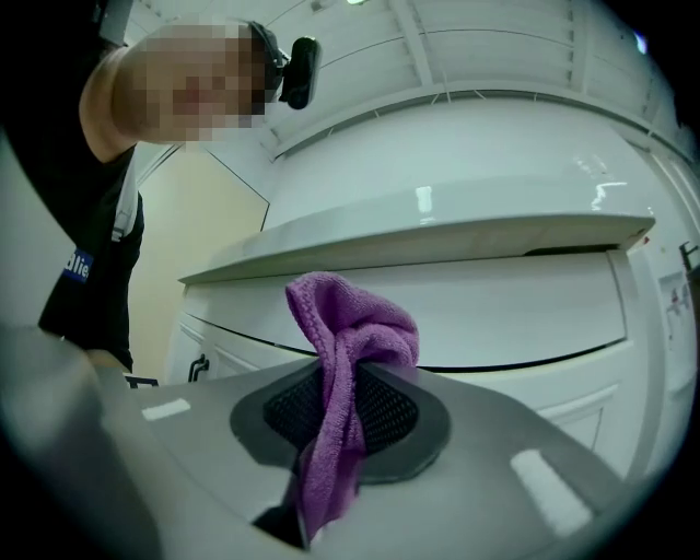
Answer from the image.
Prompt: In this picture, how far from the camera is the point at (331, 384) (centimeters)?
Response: 9.0 cm

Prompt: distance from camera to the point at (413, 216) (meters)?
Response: 0.117 m

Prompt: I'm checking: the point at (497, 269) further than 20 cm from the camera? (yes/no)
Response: no

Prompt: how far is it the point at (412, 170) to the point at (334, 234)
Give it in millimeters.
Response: 1009 mm

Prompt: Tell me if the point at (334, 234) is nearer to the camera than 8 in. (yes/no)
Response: yes

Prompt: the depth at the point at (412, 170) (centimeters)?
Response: 85.0 cm

